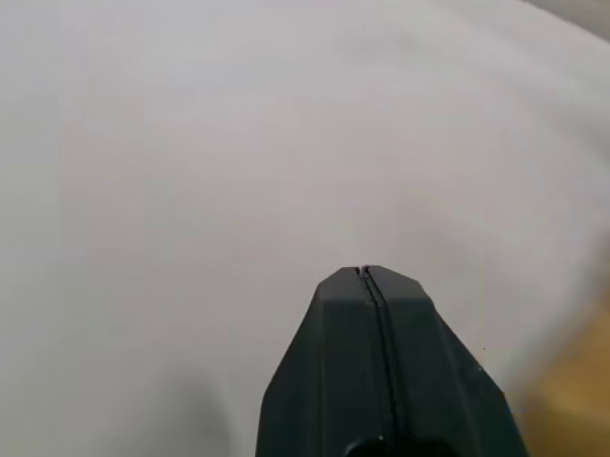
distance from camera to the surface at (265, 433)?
6.1 cm
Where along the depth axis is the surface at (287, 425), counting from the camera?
6.0 cm
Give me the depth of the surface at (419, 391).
6.3 cm
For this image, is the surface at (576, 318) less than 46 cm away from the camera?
Yes
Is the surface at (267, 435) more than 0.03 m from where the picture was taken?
Yes
